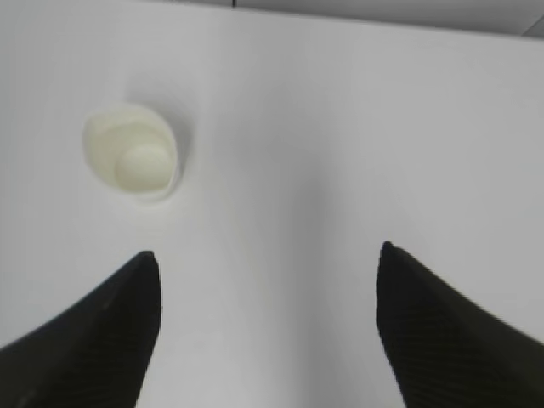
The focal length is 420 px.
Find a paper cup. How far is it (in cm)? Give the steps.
Location: (129, 142)
Opposite edges: (131, 104), (131, 194)
Apparent size = 194 - 104 = 90 px
True size ≈ 8.1 cm
Distance from the camera = focal length · true size / apparent size = 420 · 8.1 / 90 = 37.8 cm
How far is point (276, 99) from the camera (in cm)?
42.1
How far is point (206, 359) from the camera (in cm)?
36.5
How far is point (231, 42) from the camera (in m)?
0.430
